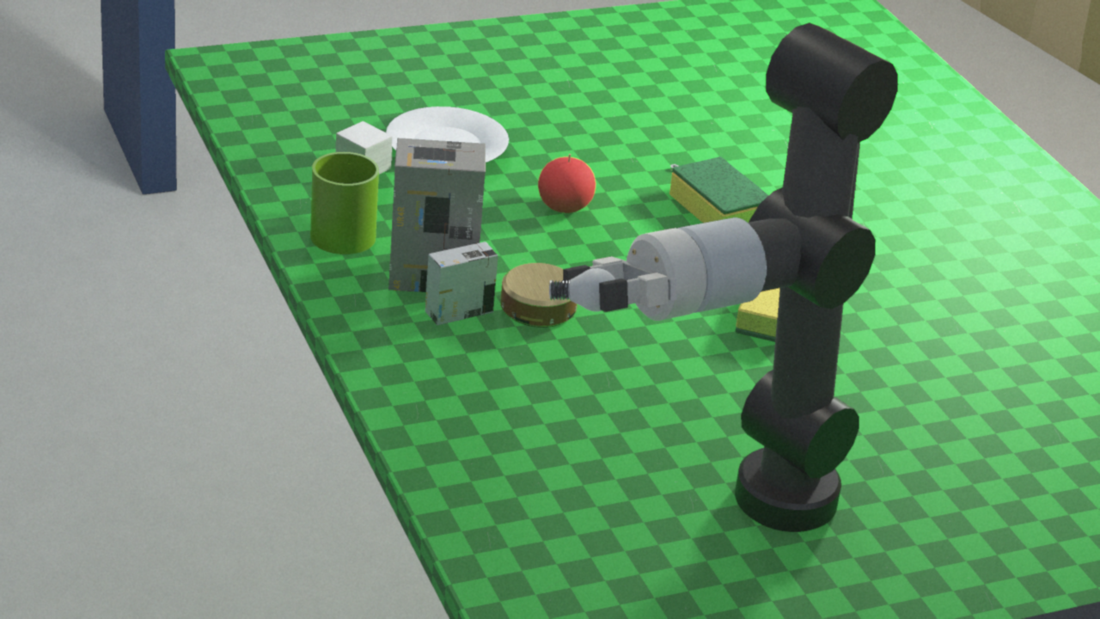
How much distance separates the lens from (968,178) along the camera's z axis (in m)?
2.782

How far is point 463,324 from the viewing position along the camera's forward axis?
94.88 inches

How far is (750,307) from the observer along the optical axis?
2428 mm

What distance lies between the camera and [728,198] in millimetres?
2612

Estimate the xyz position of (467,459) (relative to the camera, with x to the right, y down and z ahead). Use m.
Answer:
(-0.082, 0.150, 2.208)

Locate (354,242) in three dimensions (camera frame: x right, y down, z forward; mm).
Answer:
(-222, -77, 2503)

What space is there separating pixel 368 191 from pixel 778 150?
1.954 ft

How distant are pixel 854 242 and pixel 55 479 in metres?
2.051

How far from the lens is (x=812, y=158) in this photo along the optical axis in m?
1.881

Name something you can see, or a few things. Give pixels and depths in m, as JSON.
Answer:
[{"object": "mug", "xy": [344, 203], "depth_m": 2.471}, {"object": "box", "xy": [461, 283], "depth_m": 2.388}]

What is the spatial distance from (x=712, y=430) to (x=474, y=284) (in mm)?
315

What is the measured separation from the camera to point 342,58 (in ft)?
9.556

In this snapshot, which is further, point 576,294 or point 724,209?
point 724,209

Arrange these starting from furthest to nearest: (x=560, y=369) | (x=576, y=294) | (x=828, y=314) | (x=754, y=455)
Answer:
(x=560, y=369) > (x=754, y=455) > (x=828, y=314) > (x=576, y=294)

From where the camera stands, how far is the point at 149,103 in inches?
167.44

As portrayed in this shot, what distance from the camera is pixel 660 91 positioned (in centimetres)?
290.9

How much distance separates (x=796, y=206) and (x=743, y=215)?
72.1 centimetres

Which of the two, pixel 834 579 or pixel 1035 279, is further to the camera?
pixel 1035 279
